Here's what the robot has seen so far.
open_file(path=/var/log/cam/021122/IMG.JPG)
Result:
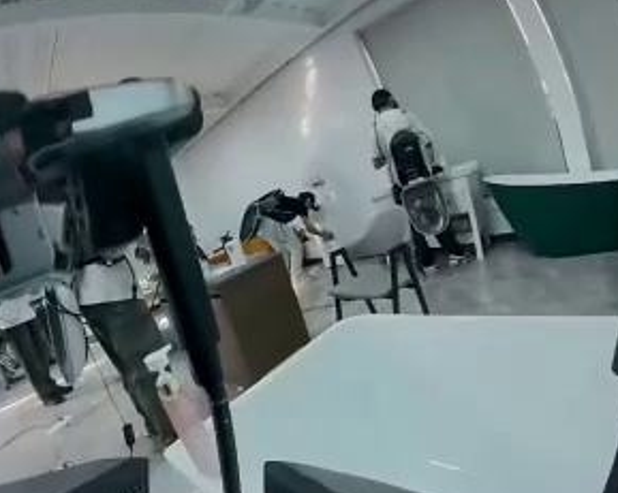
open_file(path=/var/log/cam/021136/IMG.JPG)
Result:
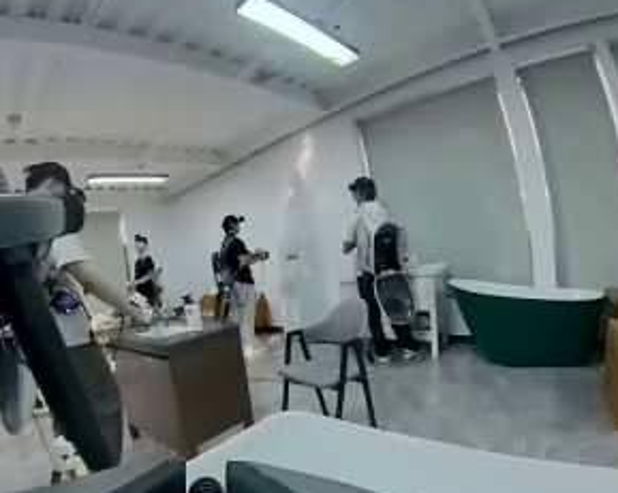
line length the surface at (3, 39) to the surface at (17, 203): 2.32 metres
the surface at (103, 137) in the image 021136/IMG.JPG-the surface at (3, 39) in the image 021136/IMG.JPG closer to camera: The surface at (3, 39) in the image 021136/IMG.JPG
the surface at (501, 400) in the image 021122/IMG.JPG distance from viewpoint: 0.77 metres
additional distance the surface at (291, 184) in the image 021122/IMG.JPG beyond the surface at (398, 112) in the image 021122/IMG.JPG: 1.78 metres
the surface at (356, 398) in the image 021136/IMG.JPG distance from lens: 2.27 metres
